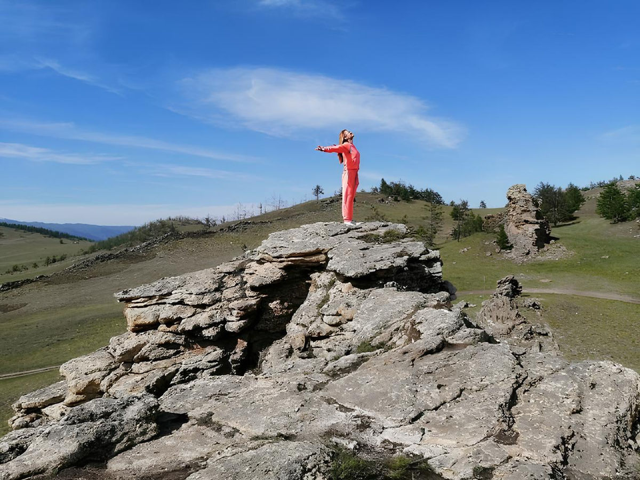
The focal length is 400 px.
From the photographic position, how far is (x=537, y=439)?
259 inches

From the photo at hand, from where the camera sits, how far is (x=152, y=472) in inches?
253

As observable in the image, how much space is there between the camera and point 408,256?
15.3 meters

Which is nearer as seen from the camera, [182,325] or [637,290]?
[182,325]

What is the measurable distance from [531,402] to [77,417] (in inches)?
330

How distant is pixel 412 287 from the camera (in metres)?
15.9

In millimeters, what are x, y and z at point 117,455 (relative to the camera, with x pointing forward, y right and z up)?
(7062, -3530, -3753)

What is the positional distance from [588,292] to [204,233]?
6134cm

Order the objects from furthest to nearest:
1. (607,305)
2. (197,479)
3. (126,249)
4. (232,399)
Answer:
(126,249) > (607,305) > (232,399) > (197,479)

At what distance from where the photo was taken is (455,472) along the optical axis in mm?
5965

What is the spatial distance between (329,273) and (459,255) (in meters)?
46.3

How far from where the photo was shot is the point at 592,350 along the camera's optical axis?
22641 millimetres

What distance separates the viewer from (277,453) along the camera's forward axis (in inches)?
243

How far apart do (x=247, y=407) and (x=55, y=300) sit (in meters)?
56.4

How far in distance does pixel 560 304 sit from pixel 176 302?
29.5 metres

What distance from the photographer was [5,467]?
6.35 metres

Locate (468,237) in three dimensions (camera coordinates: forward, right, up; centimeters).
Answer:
(6656, 2433, 48)

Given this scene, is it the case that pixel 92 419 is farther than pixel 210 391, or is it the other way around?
pixel 210 391

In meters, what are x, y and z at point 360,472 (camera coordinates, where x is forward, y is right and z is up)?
(6.01, 0.60, -3.45)

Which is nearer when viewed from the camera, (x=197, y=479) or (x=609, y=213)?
(x=197, y=479)

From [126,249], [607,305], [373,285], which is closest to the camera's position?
[373,285]

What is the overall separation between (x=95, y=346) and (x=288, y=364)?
101ft

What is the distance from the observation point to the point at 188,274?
18.2 meters
